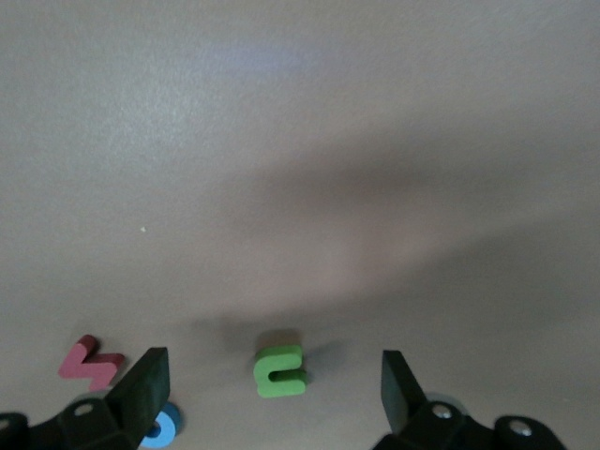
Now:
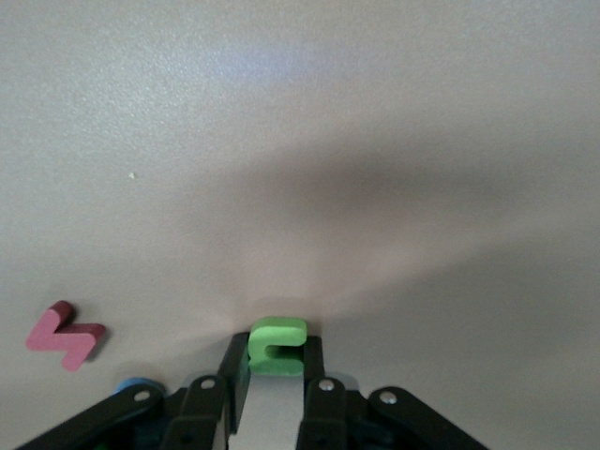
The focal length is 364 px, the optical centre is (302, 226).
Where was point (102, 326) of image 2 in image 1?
[122, 355]
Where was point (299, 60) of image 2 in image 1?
[280, 124]
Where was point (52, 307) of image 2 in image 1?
[80, 341]
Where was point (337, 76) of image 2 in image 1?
[313, 136]
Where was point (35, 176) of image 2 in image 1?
[61, 230]
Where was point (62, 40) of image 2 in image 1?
[81, 118]
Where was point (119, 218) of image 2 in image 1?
[133, 263]
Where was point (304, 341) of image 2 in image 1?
[300, 364]
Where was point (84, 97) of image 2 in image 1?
[101, 164]
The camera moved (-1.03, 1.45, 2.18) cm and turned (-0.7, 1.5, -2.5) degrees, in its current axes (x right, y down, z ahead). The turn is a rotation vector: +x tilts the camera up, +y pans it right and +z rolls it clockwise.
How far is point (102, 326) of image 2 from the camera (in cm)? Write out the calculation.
Match in image 1: (122, 355)
Lens distortion: small
Corrected for the turn = (122, 355) rotated by (0.7, -1.5, 2.5) degrees = (105, 343)
Disparity in y = 343 - 326 = 17 px
Pixels from centre = 343 - 226 = 117 px
Depth = (focal length · move down - pixels from centre · move ahead) / disparity = (364 · 1.45 - 117 · 2.18) / 17 = (527.8 - 255.06) / 17 = 272.74 / 17 = 16.0 cm
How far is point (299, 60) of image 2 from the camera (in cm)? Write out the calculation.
Match in image 1: (280, 124)
Lens distortion: small
Corrected for the turn = (280, 124) rotated by (0.7, -1.5, 2.5) degrees = (275, 118)
Disparity in y = 118 - 60 = 58 px
Pixels from centre = 118 - 226 = -108 px
Depth = (focal length · move down - pixels from centre · move ahead) / disparity = (364 · 1.45 - (-108) · 2.18) / 58 = (527.8 - (-235.44)) / 58 = 763.24 / 58 = 13.2 cm
